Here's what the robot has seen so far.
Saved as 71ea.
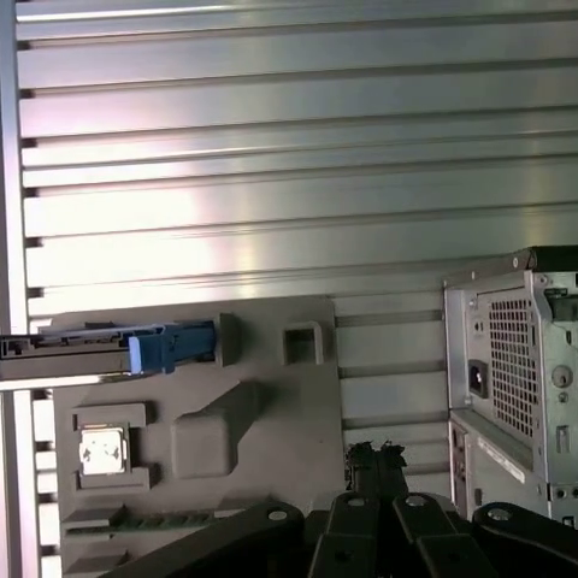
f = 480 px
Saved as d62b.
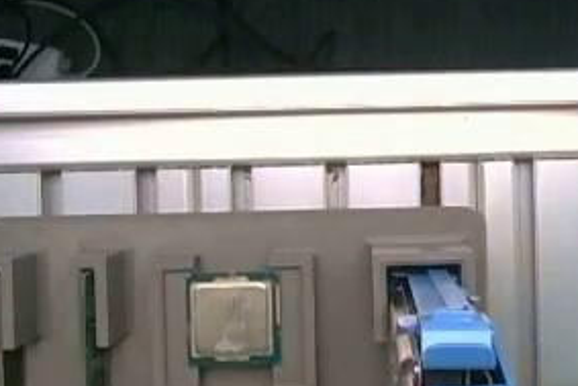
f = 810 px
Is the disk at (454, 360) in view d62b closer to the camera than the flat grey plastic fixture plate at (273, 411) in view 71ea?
yes
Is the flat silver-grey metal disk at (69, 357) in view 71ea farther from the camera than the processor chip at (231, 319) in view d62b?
no
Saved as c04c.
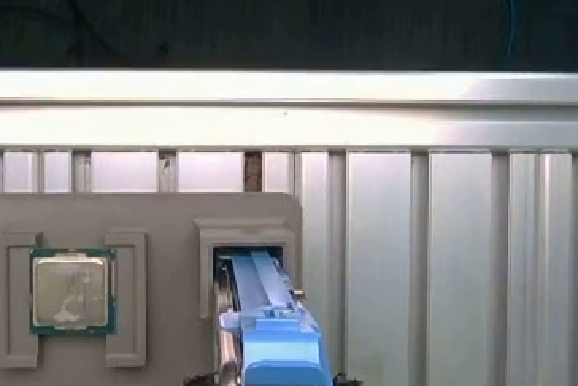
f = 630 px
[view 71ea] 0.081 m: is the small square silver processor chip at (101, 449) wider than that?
no
